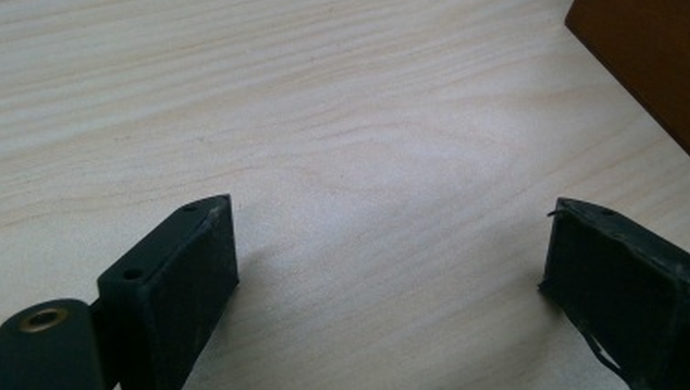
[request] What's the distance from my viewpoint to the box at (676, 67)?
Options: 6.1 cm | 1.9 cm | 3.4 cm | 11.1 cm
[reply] 11.1 cm
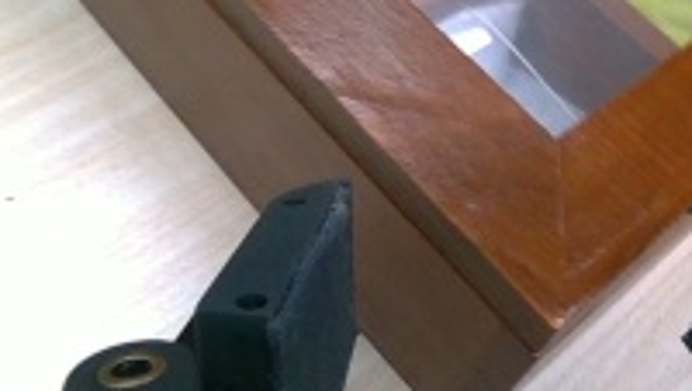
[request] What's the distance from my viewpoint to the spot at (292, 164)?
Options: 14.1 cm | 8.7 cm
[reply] 14.1 cm
